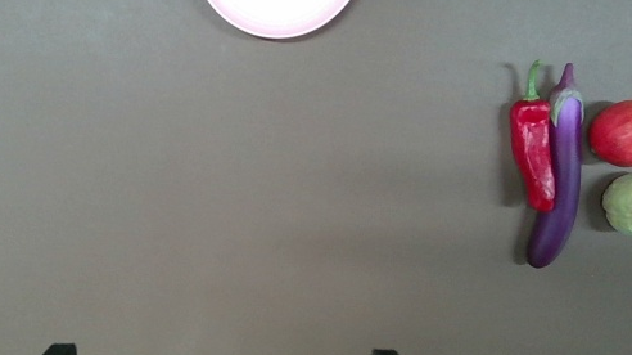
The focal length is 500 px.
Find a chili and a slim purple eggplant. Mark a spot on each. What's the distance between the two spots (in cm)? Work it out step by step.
Chili: at (529, 112), depth ≈ 58.2 cm
Slim purple eggplant: at (553, 225), depth ≈ 60.5 cm
Offset in the image plane ≈ 14.1 cm
Depth offset = 60.5 − 58.2 = 2.3 cm
Total distance = √(offset in the image plane² + depth offset²) = √(14.1² + 2.3²) = 14.3 cm
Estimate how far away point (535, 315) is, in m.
0.673
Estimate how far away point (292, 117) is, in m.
0.621
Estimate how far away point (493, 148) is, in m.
0.625
